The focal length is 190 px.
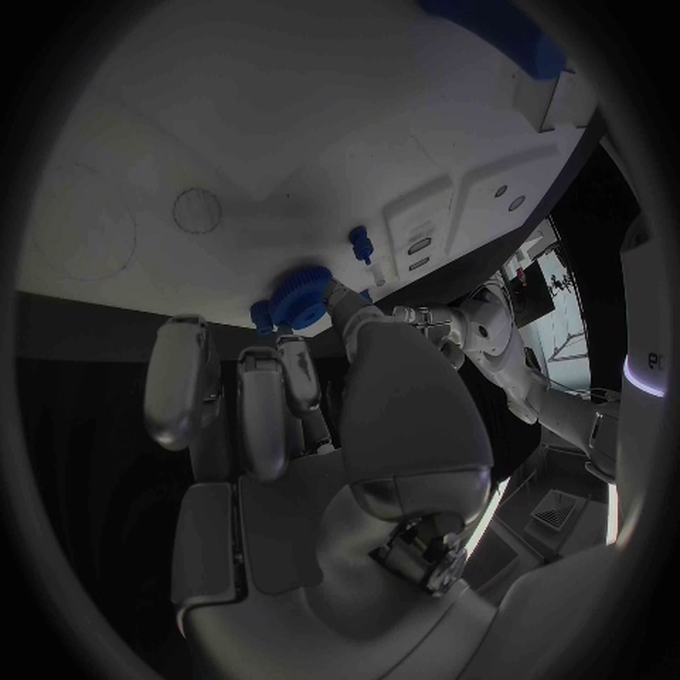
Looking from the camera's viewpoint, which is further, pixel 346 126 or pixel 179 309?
pixel 179 309

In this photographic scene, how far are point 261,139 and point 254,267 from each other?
85 mm

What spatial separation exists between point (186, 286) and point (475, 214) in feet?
0.804

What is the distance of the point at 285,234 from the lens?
110mm

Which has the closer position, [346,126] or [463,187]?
[346,126]

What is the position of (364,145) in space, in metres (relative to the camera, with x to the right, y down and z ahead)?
(0.015, -0.075, 0.073)

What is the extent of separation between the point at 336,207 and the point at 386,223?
0.043 metres

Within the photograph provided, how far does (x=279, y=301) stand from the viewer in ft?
0.490

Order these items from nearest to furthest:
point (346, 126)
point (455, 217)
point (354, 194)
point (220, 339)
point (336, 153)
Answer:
point (346, 126)
point (336, 153)
point (354, 194)
point (455, 217)
point (220, 339)

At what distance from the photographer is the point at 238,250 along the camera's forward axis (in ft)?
0.342

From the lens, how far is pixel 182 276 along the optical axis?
97 millimetres

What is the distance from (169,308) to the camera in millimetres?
114

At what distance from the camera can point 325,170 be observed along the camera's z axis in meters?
0.080

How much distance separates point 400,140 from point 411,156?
0.55 inches

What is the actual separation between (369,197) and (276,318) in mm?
107

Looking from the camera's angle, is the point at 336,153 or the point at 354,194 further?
the point at 354,194

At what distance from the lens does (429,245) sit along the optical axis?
0.553 feet

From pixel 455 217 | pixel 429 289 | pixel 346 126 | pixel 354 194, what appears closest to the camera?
pixel 346 126

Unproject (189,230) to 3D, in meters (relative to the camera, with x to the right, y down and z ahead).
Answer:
(-0.075, -0.045, 0.075)

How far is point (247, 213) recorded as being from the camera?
8.5 centimetres

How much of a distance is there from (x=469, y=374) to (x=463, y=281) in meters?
0.916

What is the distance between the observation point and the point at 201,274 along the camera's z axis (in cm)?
10.5

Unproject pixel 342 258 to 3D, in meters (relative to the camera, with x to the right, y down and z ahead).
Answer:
(0.007, -0.056, 0.159)
